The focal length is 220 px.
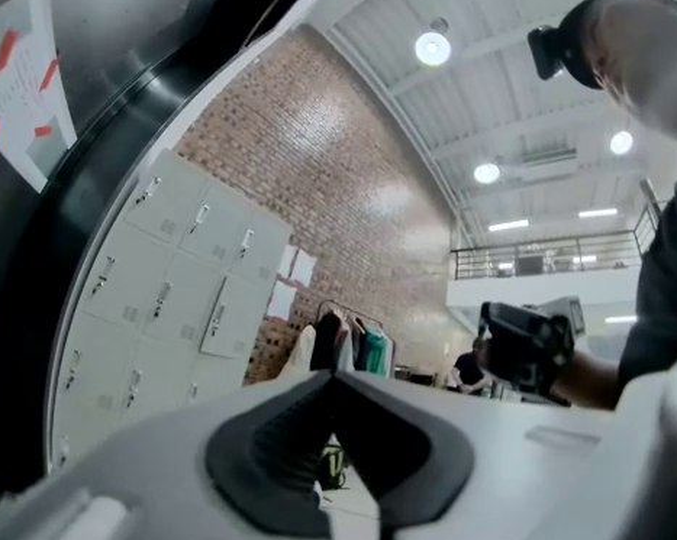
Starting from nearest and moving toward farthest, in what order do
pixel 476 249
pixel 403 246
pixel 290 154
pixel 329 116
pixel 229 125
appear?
pixel 229 125 < pixel 290 154 < pixel 329 116 < pixel 403 246 < pixel 476 249

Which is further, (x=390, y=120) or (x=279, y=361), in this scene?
(x=390, y=120)

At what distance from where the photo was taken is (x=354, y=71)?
2784 millimetres

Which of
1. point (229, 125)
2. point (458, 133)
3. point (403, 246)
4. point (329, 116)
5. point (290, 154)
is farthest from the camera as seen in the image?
point (458, 133)

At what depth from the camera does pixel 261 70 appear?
5.415 ft

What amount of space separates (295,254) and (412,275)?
222.2 cm

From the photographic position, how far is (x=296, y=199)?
6.282 ft

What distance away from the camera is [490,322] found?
0.250 meters

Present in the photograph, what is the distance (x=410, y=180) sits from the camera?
12.032 feet

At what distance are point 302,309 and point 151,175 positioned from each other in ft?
4.882

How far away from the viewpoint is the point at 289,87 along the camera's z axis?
188.9cm

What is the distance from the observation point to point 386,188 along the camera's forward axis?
3.033 meters

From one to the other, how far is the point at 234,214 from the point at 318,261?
41.49 inches

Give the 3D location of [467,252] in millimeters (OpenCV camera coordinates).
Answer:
(3092, -407, 4892)

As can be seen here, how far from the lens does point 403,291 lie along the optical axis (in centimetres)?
319.5

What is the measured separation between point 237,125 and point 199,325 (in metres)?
1.605

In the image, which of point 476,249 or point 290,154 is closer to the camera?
point 290,154

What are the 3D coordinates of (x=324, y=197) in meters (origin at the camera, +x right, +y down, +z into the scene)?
(-0.141, -0.742, 2.158)

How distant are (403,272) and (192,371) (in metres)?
2.920

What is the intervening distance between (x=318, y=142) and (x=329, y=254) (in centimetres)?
122.5

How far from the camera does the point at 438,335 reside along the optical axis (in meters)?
4.228

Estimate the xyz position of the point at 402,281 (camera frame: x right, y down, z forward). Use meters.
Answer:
(0.944, 0.172, 3.192)

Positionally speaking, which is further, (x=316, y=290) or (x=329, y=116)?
(x=329, y=116)
